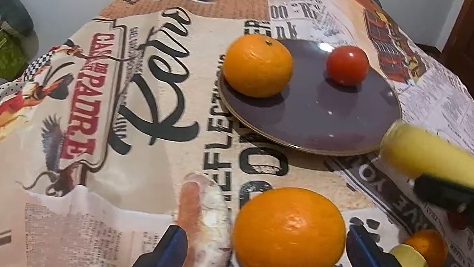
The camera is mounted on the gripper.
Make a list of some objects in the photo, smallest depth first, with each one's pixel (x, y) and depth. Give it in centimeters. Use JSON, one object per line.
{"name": "orange fruit", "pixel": [255, 65], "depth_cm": 20.0}
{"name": "purple plate", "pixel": [313, 114], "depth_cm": 23.1}
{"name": "red tomato", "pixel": [346, 65], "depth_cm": 23.8}

